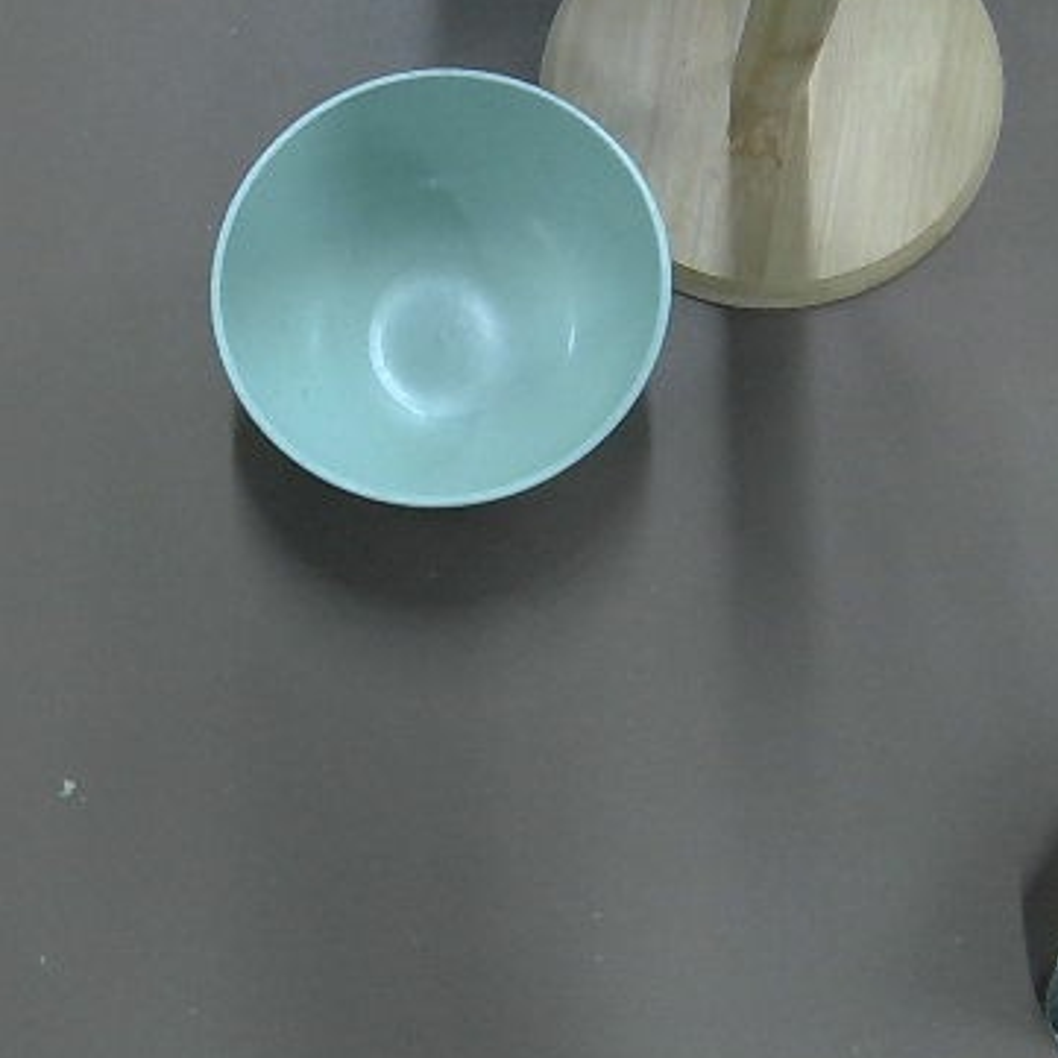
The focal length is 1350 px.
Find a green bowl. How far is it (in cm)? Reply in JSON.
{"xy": [438, 256], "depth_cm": 44.5}
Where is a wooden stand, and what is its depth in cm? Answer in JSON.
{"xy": [772, 36], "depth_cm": 40.0}
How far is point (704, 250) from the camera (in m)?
0.441
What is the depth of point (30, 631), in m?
0.446
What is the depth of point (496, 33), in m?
0.475
